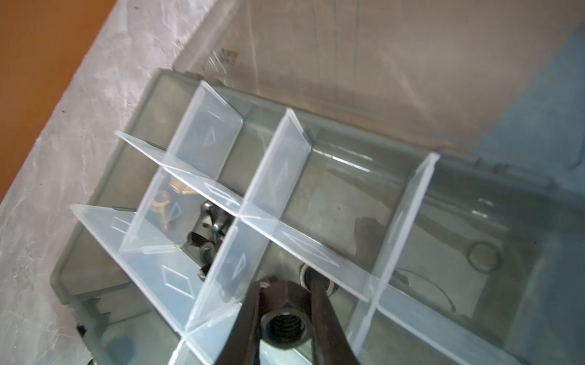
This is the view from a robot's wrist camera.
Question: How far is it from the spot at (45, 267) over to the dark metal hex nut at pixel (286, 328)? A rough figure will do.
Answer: Roughly 0.37 m.

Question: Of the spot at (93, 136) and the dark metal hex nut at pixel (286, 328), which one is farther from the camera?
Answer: The spot at (93, 136), I'd say.

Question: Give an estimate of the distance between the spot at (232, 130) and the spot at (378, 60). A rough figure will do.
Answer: The distance is about 0.13 m.

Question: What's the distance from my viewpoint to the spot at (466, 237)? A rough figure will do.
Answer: Roughly 0.12 m from the viewpoint.

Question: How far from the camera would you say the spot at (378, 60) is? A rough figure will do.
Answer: About 0.16 m from the camera.

